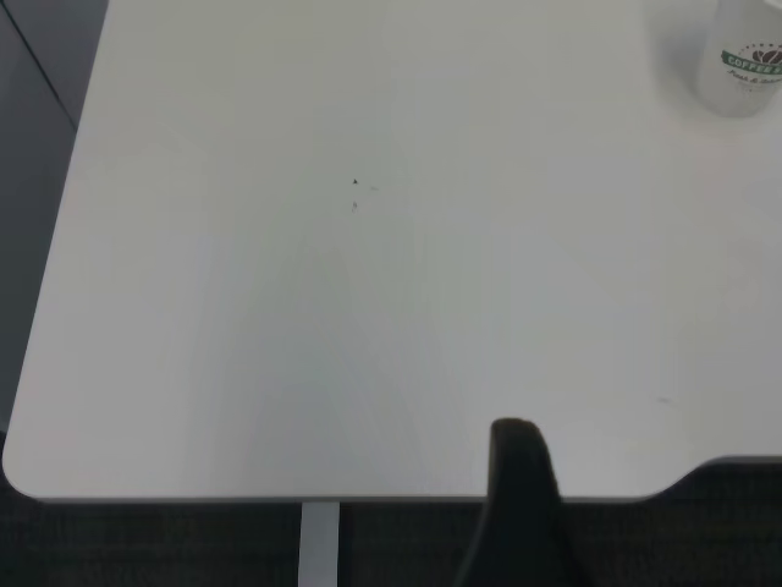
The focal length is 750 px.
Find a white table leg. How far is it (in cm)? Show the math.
Position in the image: (319, 543)
Endpoints: (299, 544), (337, 545)
Span in pixels = √((337 - 299)² + (545 - 544)²) = 38 px
Actual span ≈ 6.2 cm
Depth = focal length × actual span / span in pixels = 750 × 6.2 / 38 = 122.4 cm
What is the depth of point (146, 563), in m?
1.245
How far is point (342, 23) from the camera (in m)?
0.668
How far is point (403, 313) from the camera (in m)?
0.545
